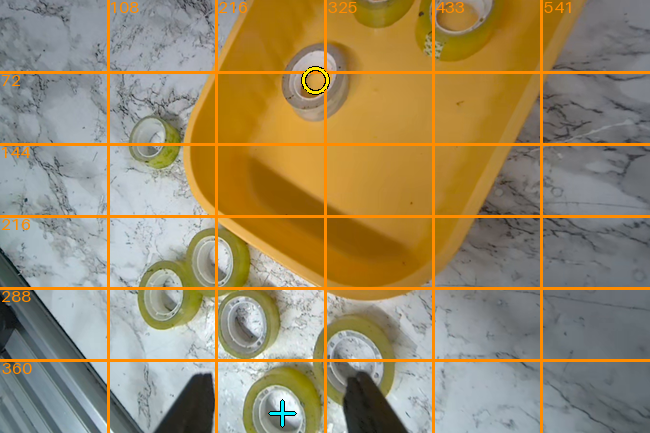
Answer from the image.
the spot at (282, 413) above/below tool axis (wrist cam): down: 12.8 centimetres
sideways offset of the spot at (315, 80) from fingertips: right: 2.5 centimetres
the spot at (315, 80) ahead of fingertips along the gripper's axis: 20.1 centimetres
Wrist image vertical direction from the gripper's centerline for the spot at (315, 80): up
